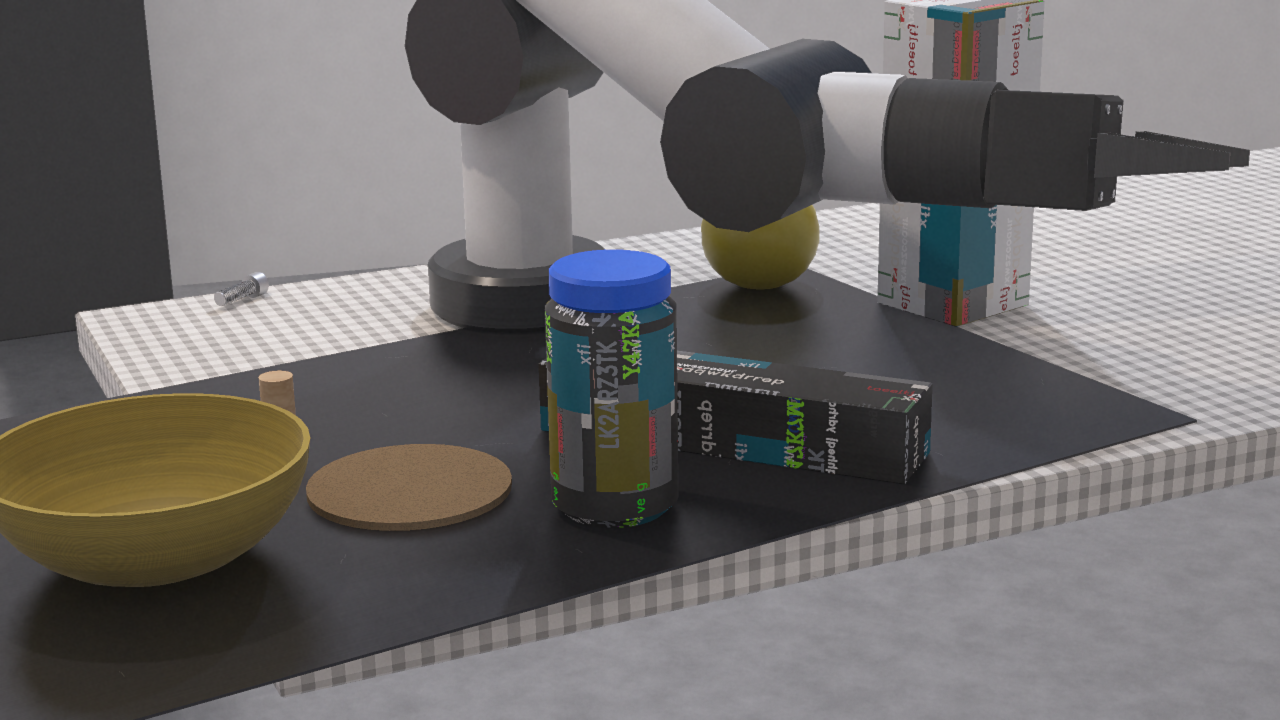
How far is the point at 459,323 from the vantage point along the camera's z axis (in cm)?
119.2

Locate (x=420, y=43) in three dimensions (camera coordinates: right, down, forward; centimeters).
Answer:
(-13.2, -19.1, 115.9)

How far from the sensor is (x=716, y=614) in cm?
274.1

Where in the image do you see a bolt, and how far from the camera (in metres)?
(244, 289), 1.254 metres

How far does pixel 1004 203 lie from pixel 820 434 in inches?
5.92

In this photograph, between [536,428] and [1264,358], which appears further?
[1264,358]

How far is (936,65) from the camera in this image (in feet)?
3.760

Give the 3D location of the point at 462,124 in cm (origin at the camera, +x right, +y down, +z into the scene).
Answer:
(-10.9, -14.5, 118.4)

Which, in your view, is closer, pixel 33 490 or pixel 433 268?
pixel 33 490

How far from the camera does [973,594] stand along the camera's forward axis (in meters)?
2.788

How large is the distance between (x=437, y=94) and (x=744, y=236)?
0.215 meters

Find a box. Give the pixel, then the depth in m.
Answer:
(797, 416), 0.960 m

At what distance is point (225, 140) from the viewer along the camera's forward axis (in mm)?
4264

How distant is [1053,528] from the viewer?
300.2 cm

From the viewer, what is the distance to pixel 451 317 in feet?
3.922

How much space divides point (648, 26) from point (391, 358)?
253mm

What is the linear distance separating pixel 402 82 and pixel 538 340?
127.81 inches

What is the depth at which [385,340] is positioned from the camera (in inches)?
46.44
